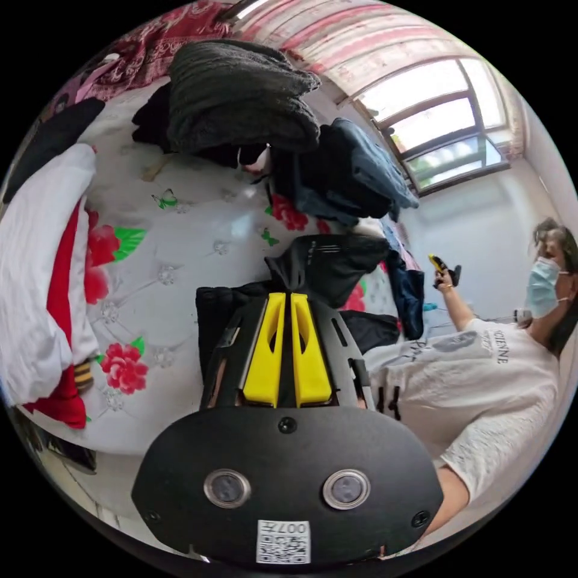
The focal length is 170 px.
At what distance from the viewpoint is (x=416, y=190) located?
5.268 ft

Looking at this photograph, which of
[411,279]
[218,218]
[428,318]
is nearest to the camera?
[218,218]

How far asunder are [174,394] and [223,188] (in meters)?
0.453

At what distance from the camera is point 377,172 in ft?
1.103

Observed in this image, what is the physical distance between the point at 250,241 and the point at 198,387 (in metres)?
0.324

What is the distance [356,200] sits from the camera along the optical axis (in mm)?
471

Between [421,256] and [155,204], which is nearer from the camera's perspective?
[155,204]

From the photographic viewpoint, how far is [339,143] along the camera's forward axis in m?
0.333

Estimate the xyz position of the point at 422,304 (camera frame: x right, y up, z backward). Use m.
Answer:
(1.022, -0.093, -1.092)

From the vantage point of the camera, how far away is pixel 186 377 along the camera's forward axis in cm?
23.2

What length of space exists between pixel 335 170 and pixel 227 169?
29.3cm

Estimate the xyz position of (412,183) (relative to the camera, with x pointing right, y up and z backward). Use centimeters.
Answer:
(161.9, 145.8, -163.5)

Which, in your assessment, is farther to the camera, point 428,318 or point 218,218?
point 428,318

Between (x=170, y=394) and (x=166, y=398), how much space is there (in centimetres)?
1.1

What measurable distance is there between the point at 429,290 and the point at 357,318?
193.7 centimetres

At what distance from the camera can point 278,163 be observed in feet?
1.478

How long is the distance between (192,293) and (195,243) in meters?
0.099

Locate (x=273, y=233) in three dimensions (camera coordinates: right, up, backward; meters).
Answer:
(-0.050, 0.156, -0.431)

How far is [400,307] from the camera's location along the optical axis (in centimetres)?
105.1

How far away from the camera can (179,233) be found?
0.887ft

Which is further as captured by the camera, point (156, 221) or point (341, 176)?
point (341, 176)

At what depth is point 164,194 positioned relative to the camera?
252 millimetres

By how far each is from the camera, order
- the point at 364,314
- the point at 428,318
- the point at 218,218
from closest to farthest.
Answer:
the point at 218,218 < the point at 364,314 < the point at 428,318
